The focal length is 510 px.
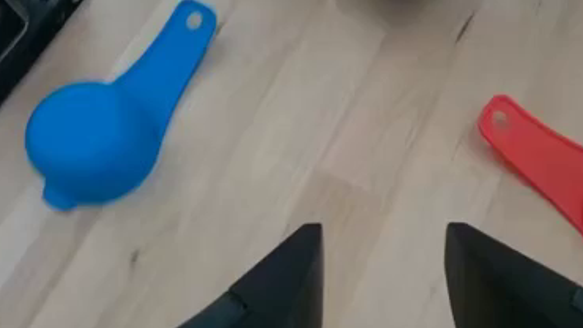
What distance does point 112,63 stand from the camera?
0.33 metres

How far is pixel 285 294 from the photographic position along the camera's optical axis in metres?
0.07

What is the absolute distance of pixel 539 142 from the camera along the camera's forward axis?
0.881 ft

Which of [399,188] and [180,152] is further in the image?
[180,152]

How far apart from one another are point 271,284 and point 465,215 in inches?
8.38

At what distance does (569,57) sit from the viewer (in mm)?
295

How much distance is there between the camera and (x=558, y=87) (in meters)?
0.29

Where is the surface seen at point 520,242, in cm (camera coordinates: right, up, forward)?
(12.1, -4.1, 25.8)

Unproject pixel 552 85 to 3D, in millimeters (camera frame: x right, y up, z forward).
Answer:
(155, 46, 289)

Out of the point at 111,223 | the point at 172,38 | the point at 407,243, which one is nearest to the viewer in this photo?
the point at 407,243

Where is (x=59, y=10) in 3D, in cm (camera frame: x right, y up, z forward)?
(-14.7, 9.8, 34.3)

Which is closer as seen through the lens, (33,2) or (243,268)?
(243,268)

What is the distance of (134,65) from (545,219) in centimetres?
25.3

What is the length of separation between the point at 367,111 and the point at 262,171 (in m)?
0.07

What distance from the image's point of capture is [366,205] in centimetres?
27.5

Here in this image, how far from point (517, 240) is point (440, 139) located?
6.9 centimetres

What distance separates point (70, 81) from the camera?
0.33 meters

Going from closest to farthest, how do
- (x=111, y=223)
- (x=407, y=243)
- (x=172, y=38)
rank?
(x=407, y=243), (x=111, y=223), (x=172, y=38)

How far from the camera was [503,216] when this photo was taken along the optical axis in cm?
26.4

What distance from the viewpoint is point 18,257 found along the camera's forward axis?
284 mm

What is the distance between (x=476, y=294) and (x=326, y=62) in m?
0.24

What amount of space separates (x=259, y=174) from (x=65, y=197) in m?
0.10
